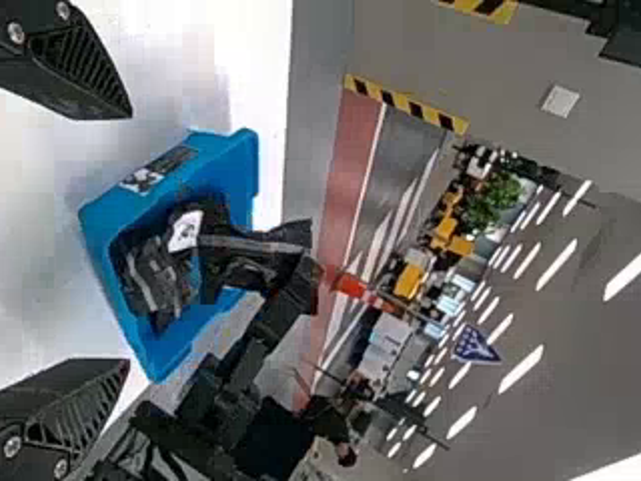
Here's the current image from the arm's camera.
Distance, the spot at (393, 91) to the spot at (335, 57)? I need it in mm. approx 398 mm
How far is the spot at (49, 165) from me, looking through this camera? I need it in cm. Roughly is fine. Estimated at 37 cm.
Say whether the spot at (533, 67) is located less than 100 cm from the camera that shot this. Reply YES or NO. NO.
